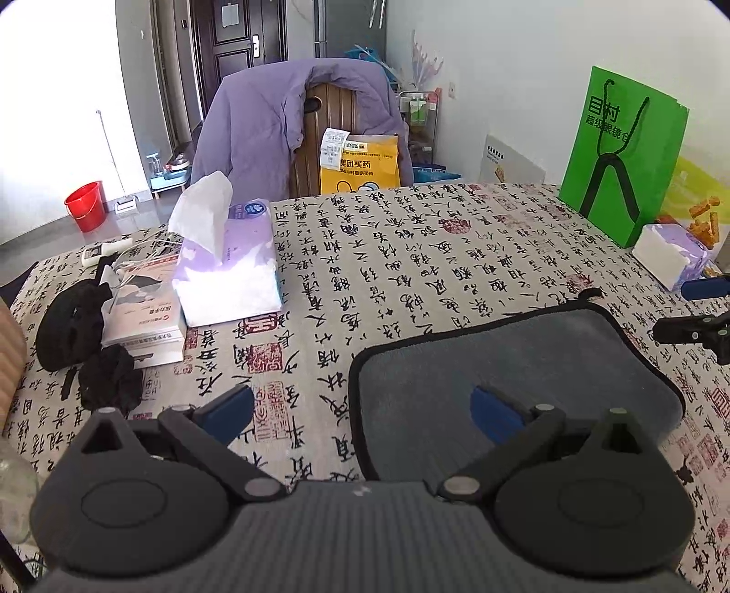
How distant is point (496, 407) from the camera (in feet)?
0.359

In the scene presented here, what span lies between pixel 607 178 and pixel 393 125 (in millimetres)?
524

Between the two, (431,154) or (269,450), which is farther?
(431,154)

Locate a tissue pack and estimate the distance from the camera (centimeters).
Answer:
[227, 269], 28.7 centimeters

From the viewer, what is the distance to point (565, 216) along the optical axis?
49.5cm

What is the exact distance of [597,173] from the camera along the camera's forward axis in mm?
447

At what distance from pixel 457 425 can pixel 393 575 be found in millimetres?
216

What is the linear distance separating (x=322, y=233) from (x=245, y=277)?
0.165 meters

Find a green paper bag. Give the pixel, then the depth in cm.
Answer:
[625, 154], 37.9 cm

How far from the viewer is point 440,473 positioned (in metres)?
0.204

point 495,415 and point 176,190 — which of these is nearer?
point 495,415

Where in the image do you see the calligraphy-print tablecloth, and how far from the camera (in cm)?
[388,255], 40.3 cm

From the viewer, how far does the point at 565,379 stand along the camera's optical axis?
260 mm

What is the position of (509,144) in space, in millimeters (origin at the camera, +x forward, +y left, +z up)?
(1208, -607, 657)

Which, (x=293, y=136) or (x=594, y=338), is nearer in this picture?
(x=594, y=338)

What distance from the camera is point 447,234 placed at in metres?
0.439

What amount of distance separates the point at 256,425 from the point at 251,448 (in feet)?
0.066

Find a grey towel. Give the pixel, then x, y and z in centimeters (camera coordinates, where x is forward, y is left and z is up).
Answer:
(515, 365), at (27.6, -13.5, -5.4)

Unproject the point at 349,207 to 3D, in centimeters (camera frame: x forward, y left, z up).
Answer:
(48.6, 1.8, 14.0)

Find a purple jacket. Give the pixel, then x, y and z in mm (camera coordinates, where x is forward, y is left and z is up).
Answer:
(292, 119), at (730, 170, 446)

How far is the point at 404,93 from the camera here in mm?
1675

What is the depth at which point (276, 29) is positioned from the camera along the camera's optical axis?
3141mm
